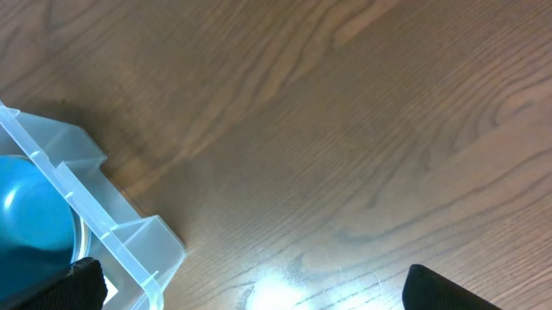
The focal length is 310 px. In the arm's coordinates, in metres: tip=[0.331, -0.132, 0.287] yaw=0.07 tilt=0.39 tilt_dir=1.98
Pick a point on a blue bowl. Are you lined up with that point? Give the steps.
Blue bowl: at (8, 217)
Spot straight below the gripper: (283, 187)
Error right in the picture ≈ -0.355 m
Error up in the picture ≈ -0.044 m
Picture right, in the arm's axes = (cos(yaw), sin(yaw)) = (cos(0.07), sin(0.07)) = (0.998, 0.070)
Picture up, in the arm's axes = (-sin(yaw), cos(yaw)) = (-0.070, 0.998)
Move = error right * picture right + error up * picture up = -0.355 * (0.998, 0.070) + (-0.044) * (-0.070, 0.998) = (-0.351, -0.069) m
New position = tip + move = (0.331, -0.132) + (-0.351, -0.069) = (-0.020, -0.201) m
Length of the move = sqrt((-0.351)^2 + (-0.069)^2) = 0.358 m
Lined up (within 0.02 m)? 0.358 >= 0.02, so no
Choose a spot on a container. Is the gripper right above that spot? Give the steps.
Container: at (134, 246)
Spot straight below the gripper: (283, 187)
Error right in the picture ≈ -0.143 m
Error up in the picture ≈ -0.053 m
Picture right, in the arm's axes = (cos(yaw), sin(yaw)) = (cos(0.07), sin(0.07)) = (0.998, 0.070)
Picture up, in the arm's axes = (-sin(yaw), cos(yaw)) = (-0.070, 0.998)
Move = error right * picture right + error up * picture up = -0.143 * (0.998, 0.070) + (-0.053) * (-0.070, 0.998) = (-0.139, -0.063) m
New position = tip + move = (0.331, -0.132) + (-0.139, -0.063) = (0.192, -0.195) m
Length of the move = sqrt((-0.139)^2 + (-0.063)^2) = 0.153 m
Lined up (within 0.02 m)? 0.153 >= 0.02, so no
